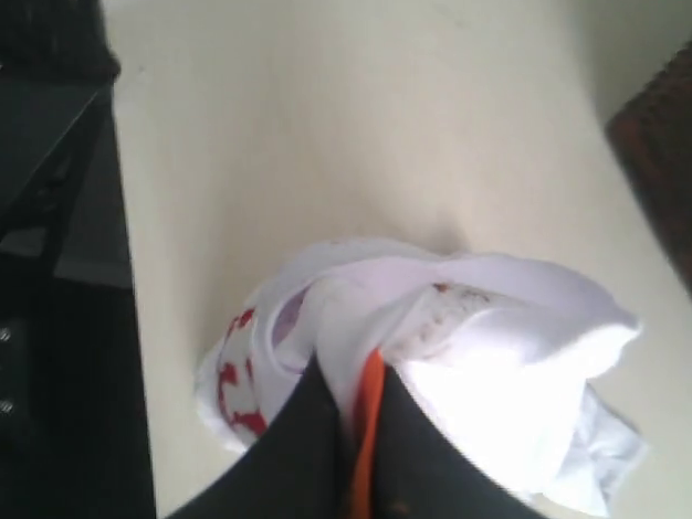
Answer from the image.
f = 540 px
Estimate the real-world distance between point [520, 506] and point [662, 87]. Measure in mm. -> My estimate is 491mm.
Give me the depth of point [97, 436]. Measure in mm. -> The camera is 405mm from point [97, 436].
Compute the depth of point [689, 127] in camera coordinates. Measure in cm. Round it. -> About 44cm.
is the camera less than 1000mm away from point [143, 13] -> Yep.
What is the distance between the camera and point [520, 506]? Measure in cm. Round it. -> Looks like 7cm.
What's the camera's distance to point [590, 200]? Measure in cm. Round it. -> Looks like 51cm.
